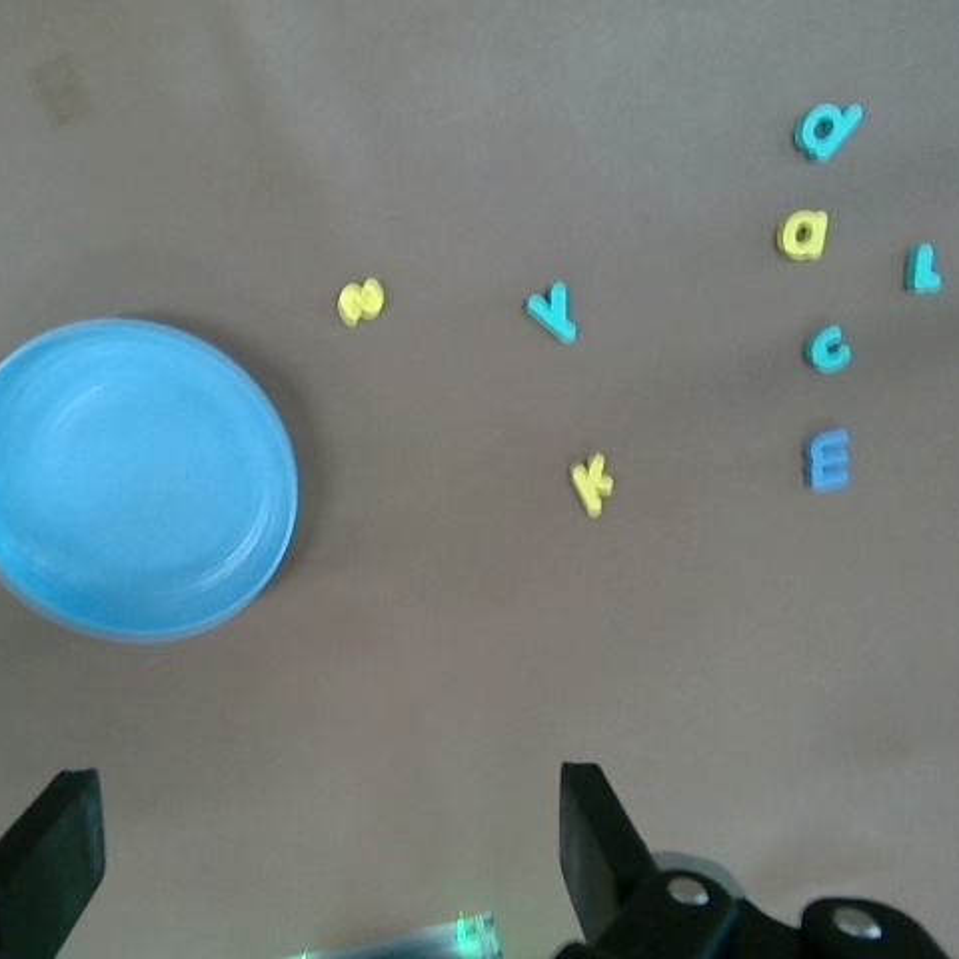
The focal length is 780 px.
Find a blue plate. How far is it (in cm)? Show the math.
Pixel: (126, 474)
Edges: (126, 320), (126, 640)
Apparent size = 640 - 320 = 320 px
Actual size ≈ 20.0 cm
Depth = focal length · actual size / apparent size = 780 · 20.0 / 320 = 48.8 cm
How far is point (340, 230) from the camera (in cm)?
43.5
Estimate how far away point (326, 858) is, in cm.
58.9
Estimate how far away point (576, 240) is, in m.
0.444
